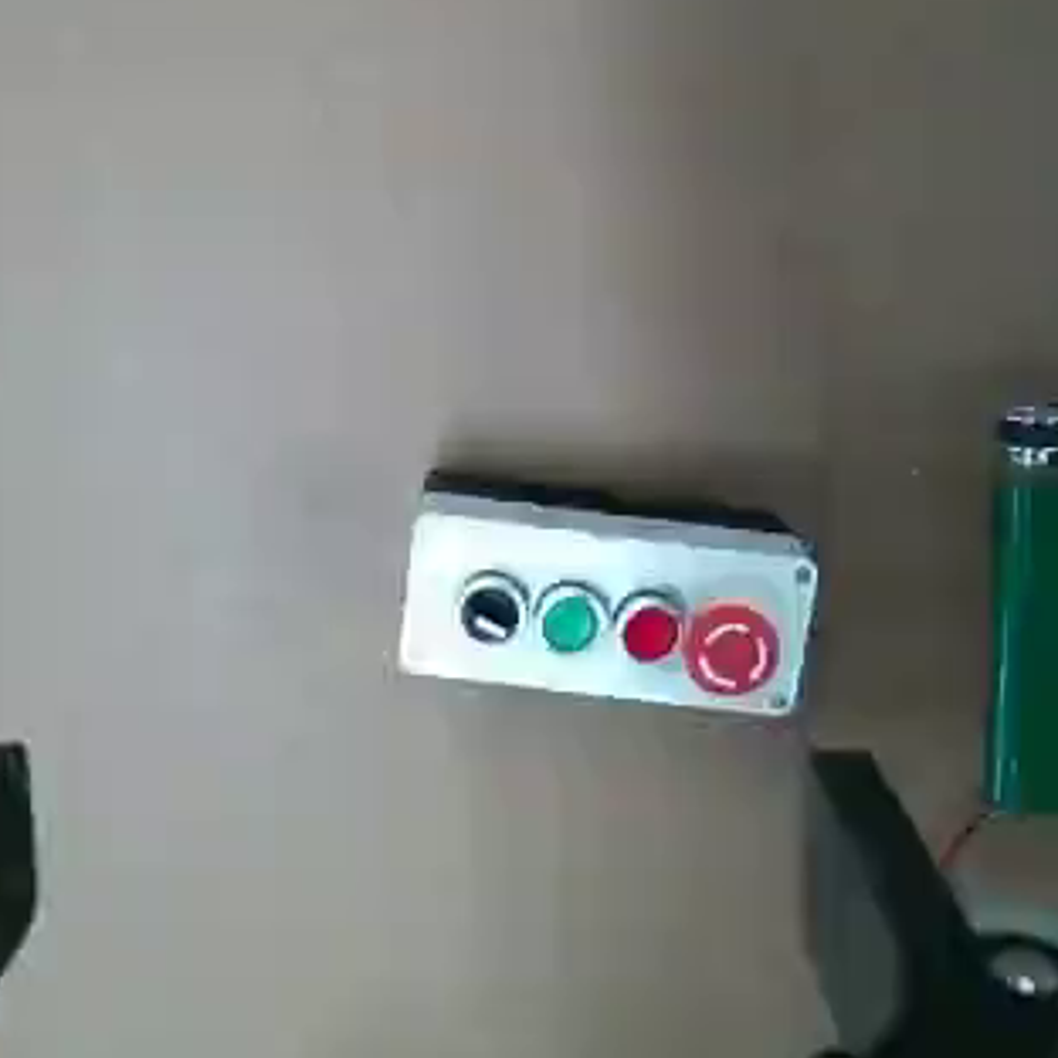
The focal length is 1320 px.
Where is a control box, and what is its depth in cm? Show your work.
Position in the image: (540, 588)
Edge pixels: (407, 572), (808, 621)
Span in the image = sqrt((808 - 407)^2 + (621 - 572)^2) = 404 px
True span ≈ 16.9 cm
Distance from the camera = focal length * true span / span in the image = 1320 * 16.9 / 404 = 55.2 cm
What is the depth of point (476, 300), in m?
0.596
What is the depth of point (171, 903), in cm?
64.9
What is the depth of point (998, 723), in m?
0.568
